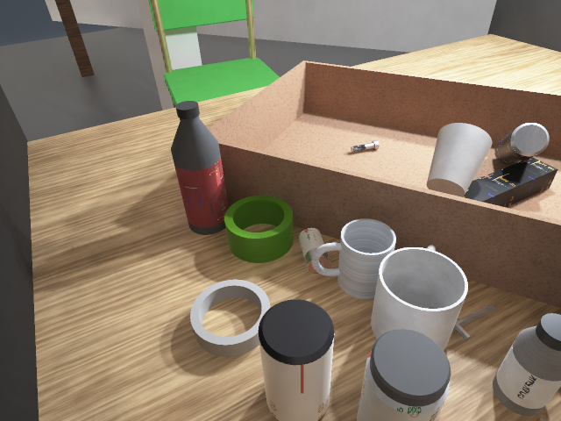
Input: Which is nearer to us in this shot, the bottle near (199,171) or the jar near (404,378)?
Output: jar
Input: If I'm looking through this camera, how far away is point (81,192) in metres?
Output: 0.73
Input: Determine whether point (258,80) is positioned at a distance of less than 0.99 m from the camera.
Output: No.
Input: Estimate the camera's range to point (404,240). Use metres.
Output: 0.55
